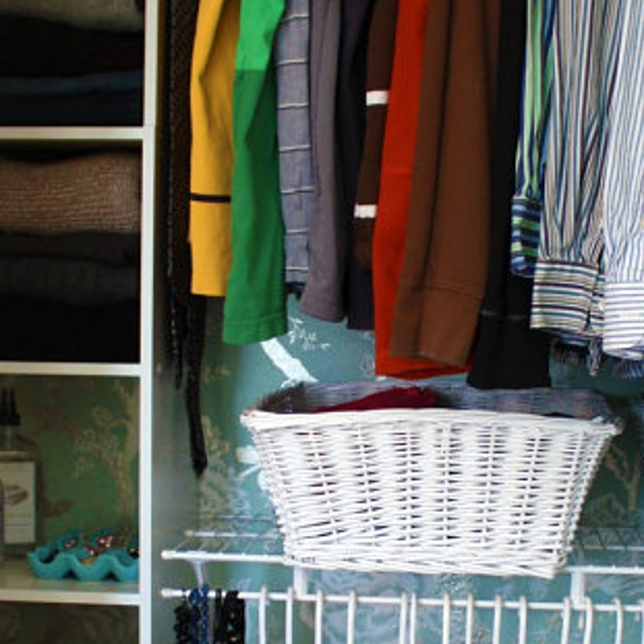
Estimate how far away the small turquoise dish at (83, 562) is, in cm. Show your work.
Opposite edges: (27, 556), (139, 561)
Real size ≈ 16.7 cm
Size in the image = √((139 - 27)² + (561 - 556)²) = 112 px
Focal length ≈ 1190 px
Depth = focal length × real size / size in the image = 1190 × 16.7 / 112 = 177.4 cm
